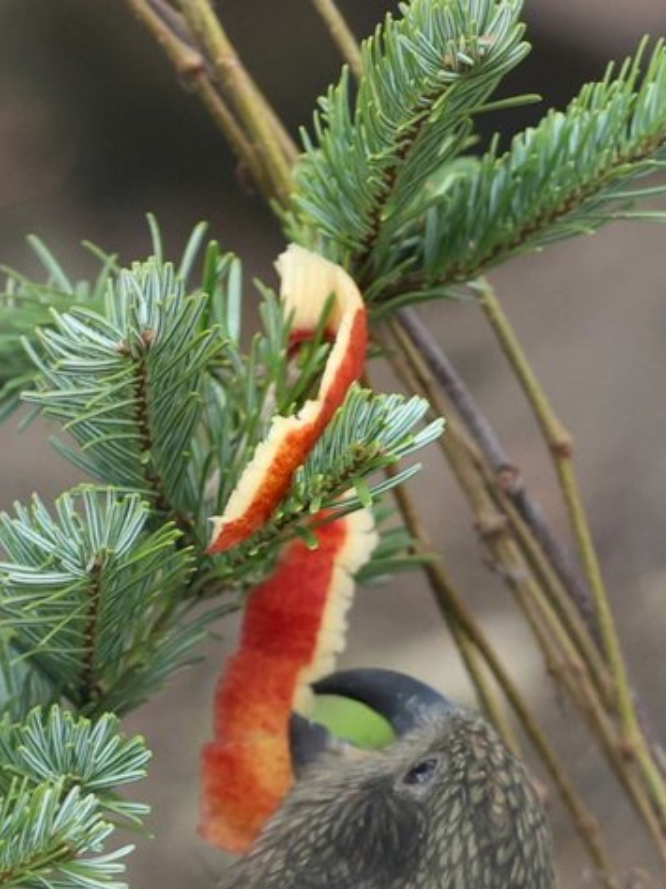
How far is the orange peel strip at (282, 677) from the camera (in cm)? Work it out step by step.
Edge pixels: (334, 517), (220, 850)
Physical size ≈ 9.6 cm
Size in pixels = sqrt((334 - 220)^2 + (850 - 517)^2) = 352 px
Focal length ≈ 22510 px
Distance from the camera = focal length * physical size / size in pixels = 22510 * 9.6 / 352 = 613.9 cm
